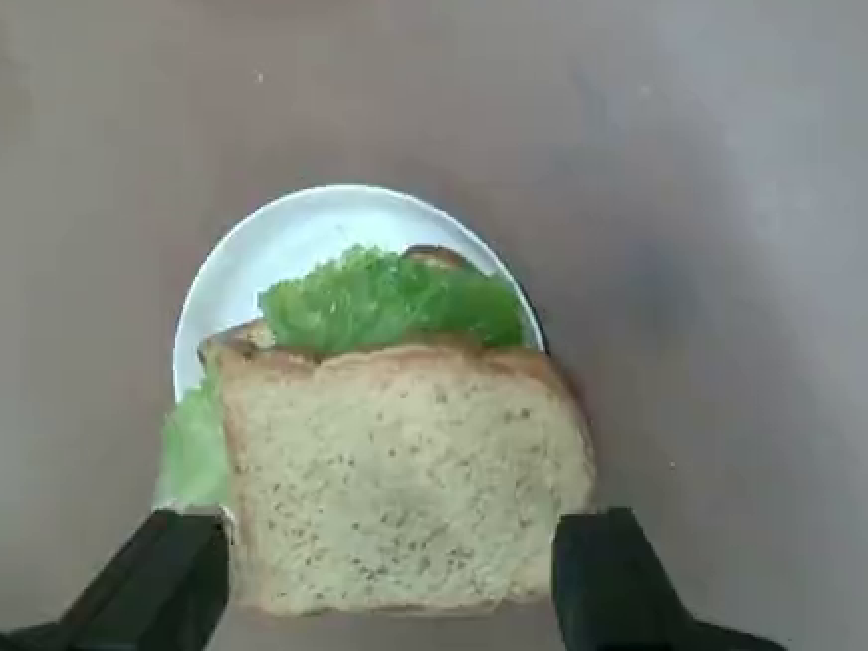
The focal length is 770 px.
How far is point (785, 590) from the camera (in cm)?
31.5
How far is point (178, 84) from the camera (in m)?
0.385
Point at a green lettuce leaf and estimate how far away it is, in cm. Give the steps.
Position in the image: (365, 299)
Edge pixels: (261, 304), (512, 291)
Apparent size = √((512 - 261)² + (304 - 291)²) = 251 px
Physical size ≈ 11.1 cm
Distance from the camera = focal length · physical size / apparent size = 770 · 11.1 / 251 = 34.1 cm
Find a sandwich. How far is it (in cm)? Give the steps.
Position in the image: (395, 454)
Edge pixels: (373, 249), (377, 609)
Apparent size = √((377 - 373)² + (609 - 249)²) = 360 px
Physical size ≈ 14.6 cm
Distance from the camera = focal length · physical size / apparent size = 770 · 14.6 / 360 = 31.2 cm
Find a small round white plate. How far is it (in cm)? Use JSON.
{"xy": [307, 225], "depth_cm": 35.7}
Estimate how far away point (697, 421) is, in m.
0.321
